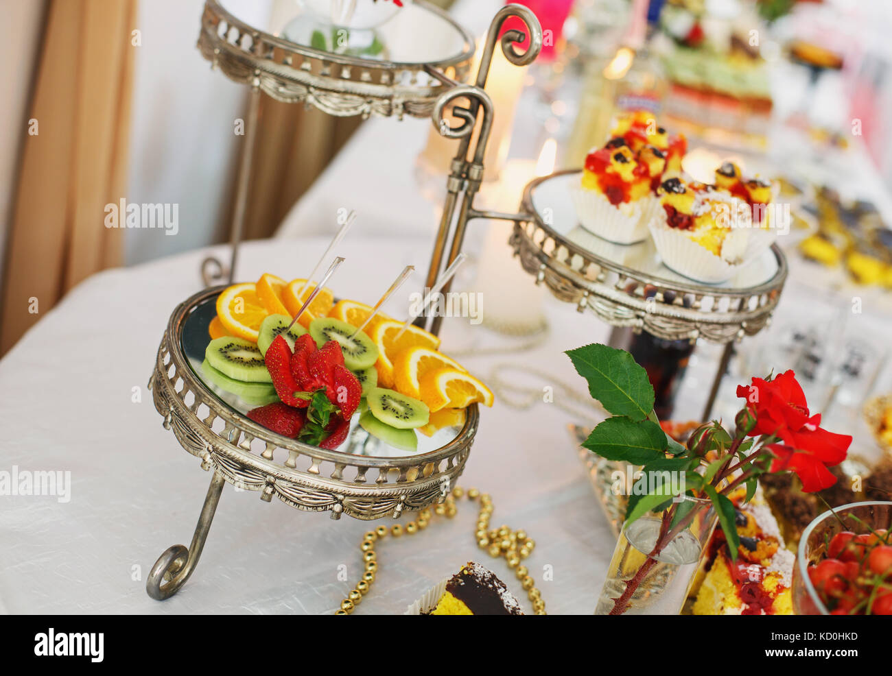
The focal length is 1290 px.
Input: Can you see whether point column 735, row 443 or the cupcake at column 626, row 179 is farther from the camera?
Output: cupcake at column 626, row 179
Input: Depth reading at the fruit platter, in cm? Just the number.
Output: 93.5
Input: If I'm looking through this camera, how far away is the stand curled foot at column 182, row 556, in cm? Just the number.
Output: 98.8
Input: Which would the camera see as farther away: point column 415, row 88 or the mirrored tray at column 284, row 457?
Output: point column 415, row 88
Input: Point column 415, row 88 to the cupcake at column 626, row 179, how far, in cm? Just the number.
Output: 20.5
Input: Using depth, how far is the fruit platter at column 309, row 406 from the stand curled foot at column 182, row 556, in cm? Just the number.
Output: 16.5
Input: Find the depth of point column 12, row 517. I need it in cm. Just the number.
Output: 102.2
